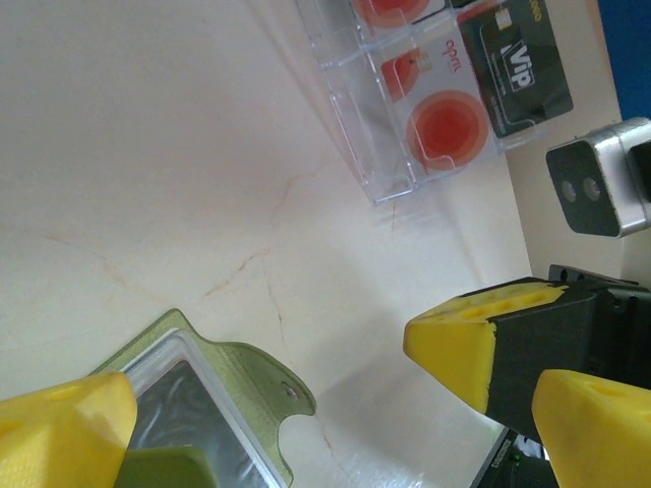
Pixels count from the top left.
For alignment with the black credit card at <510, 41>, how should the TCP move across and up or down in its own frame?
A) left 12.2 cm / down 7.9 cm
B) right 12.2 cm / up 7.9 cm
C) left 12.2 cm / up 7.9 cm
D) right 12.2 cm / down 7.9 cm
B)
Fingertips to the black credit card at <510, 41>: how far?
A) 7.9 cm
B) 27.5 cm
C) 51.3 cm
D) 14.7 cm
B)
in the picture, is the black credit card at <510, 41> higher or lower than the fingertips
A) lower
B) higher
B)
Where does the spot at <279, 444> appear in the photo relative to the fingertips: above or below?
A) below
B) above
A)
